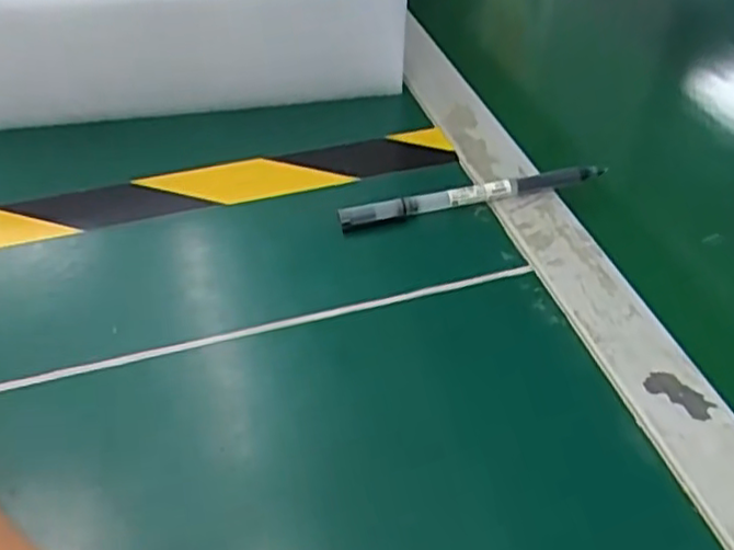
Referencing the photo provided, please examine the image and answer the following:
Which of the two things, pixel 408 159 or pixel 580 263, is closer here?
pixel 580 263

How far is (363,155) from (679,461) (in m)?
0.26

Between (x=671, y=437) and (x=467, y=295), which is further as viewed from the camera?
(x=467, y=295)

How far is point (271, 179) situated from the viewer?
1.448 feet

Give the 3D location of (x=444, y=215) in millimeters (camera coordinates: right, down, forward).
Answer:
(43, -34, 407)

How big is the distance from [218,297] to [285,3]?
8.12 inches

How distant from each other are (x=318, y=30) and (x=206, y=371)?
275 mm

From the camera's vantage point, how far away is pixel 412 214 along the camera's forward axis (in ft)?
1.32

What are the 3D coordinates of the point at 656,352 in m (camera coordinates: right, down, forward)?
(0.134, 0.036, 0.335)

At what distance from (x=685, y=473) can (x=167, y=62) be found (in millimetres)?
425

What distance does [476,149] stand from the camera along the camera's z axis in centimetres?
46.0

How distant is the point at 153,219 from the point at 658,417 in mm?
279

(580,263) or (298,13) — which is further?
(298,13)

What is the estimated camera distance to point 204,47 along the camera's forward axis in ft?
1.60

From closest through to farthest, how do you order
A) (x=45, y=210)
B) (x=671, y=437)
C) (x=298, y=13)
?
(x=671, y=437) < (x=45, y=210) < (x=298, y=13)

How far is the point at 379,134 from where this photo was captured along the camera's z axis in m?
0.48

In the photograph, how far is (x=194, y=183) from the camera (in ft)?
1.44

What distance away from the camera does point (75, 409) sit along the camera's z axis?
31.9 cm

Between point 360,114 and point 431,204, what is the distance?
0.365ft

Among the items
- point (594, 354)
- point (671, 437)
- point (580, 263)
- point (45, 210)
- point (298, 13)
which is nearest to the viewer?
point (671, 437)

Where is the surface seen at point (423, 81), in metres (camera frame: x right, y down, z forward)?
(0.039, -0.135, 0.505)

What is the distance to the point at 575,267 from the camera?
0.38 m

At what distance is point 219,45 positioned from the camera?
1.589 feet
